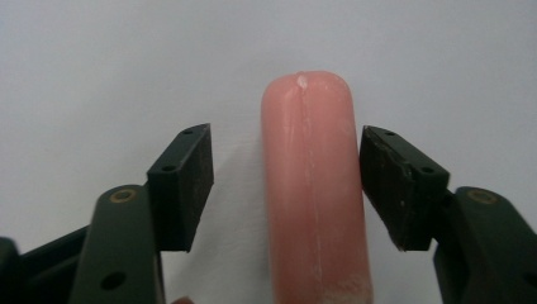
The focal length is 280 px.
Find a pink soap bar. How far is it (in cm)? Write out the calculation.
Location: (319, 264)
Endpoints: (266, 194), (360, 184)
Size in pixels = sqrt((360 - 266)**2 + (194 - 184)**2) = 95 px
Real size ~ 2.7 cm
Distance from the camera = focal length * real size / size in pixels = 280 * 2.7 / 95 = 8.0 cm
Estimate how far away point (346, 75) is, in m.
0.143
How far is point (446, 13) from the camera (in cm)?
14.9
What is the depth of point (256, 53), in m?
0.143
